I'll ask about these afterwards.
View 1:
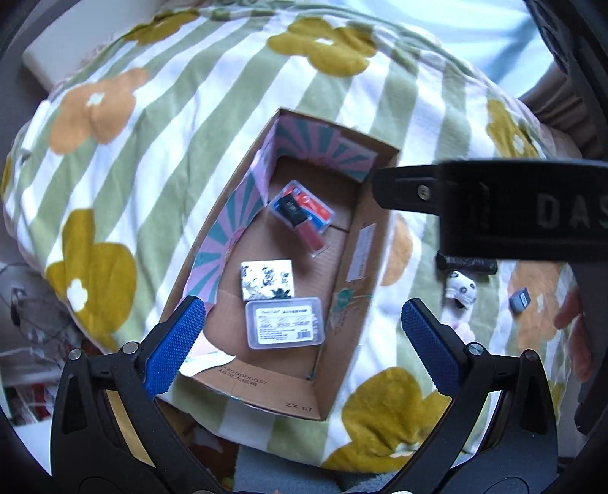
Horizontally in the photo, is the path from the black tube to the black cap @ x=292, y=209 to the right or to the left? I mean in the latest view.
left
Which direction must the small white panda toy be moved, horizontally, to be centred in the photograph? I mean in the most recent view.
left
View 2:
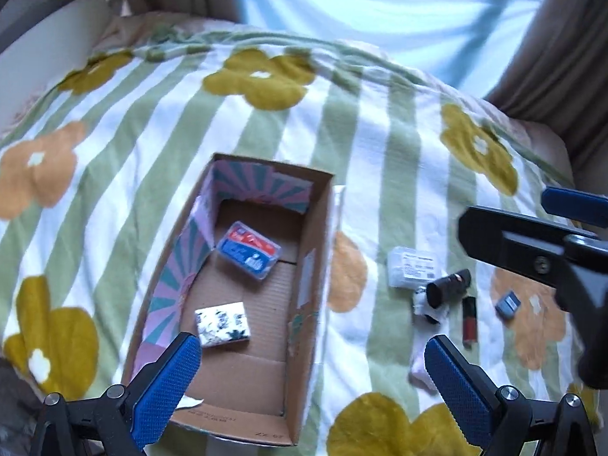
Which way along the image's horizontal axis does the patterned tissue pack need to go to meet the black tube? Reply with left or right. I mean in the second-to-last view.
right
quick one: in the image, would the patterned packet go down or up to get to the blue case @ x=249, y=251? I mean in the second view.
up
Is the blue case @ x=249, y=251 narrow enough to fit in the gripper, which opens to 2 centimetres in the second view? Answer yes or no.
no
